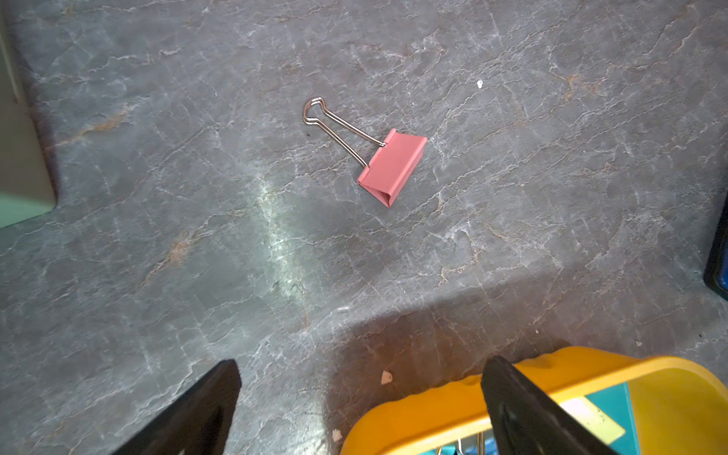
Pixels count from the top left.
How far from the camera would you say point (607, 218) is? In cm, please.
22.9 centimeters.
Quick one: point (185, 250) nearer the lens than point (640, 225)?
Yes.
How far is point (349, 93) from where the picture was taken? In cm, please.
21.1 centimeters.
